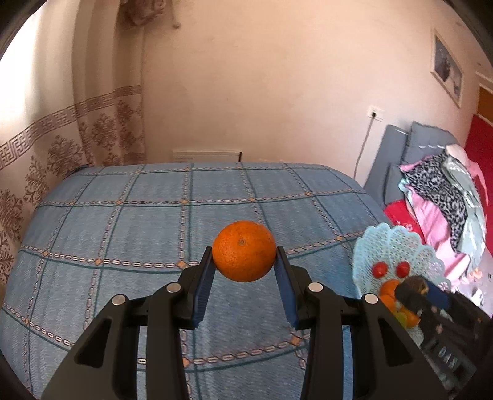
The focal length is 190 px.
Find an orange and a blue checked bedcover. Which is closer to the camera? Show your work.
Orange: at (243, 249), depth: about 10.4 cm
Blue checked bedcover: at (112, 231), depth: about 24.6 cm
Depths: 10.4 < 24.6
Answer: orange
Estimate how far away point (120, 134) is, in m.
0.801
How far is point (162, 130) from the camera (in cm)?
95.5
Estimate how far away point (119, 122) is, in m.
0.762
